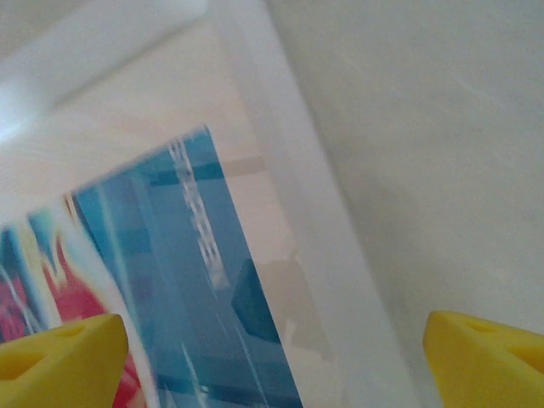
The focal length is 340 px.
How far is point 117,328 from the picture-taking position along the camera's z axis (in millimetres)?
89

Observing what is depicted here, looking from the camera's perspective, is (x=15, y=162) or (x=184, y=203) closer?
(x=184, y=203)

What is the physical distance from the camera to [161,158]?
16.4 centimetres

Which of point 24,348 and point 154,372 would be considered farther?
point 154,372

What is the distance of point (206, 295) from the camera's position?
0.155 m

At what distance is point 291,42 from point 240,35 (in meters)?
0.026

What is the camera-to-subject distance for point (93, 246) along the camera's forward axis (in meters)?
0.175

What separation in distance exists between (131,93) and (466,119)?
6.12 inches

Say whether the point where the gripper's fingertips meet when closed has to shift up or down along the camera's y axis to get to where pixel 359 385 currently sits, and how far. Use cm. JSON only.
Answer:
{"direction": "down", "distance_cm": 3.8}

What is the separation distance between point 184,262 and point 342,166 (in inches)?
3.37

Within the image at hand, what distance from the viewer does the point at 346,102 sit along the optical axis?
0.453 ft

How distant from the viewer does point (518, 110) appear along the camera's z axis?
0.393 feet

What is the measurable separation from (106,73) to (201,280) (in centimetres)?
12.1

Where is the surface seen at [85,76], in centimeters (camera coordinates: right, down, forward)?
(-10.0, -7.1, 18.2)

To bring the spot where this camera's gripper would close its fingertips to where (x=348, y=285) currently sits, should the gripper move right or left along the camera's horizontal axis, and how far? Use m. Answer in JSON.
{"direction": "right", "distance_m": 0.031}

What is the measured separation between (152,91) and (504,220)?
165 millimetres

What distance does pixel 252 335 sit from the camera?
0.148 metres

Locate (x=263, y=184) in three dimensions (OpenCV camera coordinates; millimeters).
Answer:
(-2, -9, 148)

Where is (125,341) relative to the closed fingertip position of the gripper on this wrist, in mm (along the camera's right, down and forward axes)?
(-42, 4, 1)

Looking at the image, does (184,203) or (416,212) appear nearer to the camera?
(416,212)

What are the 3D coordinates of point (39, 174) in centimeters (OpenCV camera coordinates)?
(-12.9, -1.7, 18.7)

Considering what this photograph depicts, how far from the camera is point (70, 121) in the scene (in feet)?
0.601

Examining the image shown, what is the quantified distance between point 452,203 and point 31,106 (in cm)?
22.5

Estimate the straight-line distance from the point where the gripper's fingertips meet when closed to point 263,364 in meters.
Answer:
0.064

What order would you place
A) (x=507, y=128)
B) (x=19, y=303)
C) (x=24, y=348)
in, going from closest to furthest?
(x=24, y=348) → (x=507, y=128) → (x=19, y=303)

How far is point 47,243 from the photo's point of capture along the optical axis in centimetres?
18.4

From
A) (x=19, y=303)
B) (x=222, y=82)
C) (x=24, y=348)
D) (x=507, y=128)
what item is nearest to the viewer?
(x=24, y=348)
